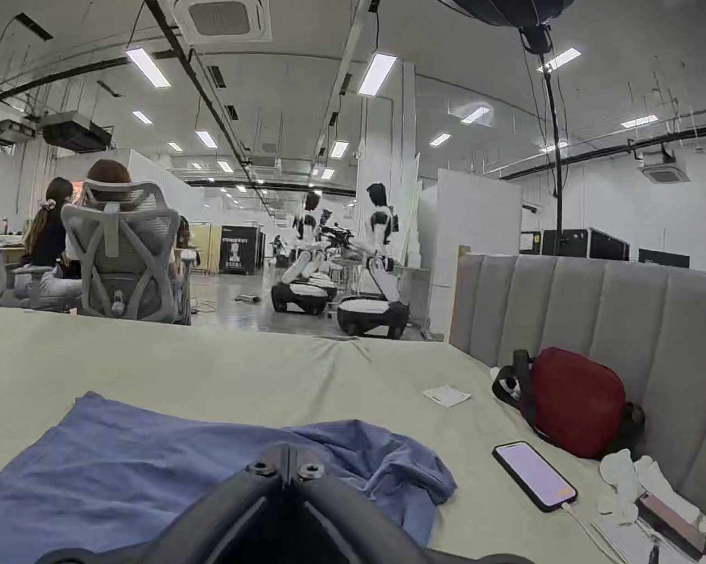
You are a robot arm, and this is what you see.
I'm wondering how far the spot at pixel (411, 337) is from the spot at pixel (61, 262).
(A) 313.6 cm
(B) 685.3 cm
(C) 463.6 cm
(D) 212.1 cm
(A)

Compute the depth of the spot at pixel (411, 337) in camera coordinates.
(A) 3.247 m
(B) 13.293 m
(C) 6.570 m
(A)

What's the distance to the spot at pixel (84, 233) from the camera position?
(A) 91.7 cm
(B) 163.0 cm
(A)

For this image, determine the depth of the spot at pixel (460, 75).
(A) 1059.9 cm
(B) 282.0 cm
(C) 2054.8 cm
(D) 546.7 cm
(D)

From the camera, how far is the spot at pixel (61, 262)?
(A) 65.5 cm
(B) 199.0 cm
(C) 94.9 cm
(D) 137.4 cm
(D)

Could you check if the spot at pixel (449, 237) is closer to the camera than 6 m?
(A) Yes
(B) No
(A)

